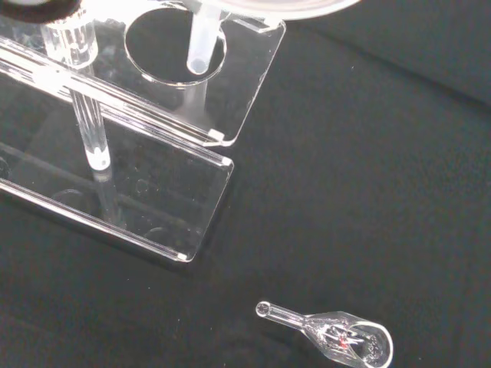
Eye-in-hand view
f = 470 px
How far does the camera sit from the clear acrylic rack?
0.395 metres

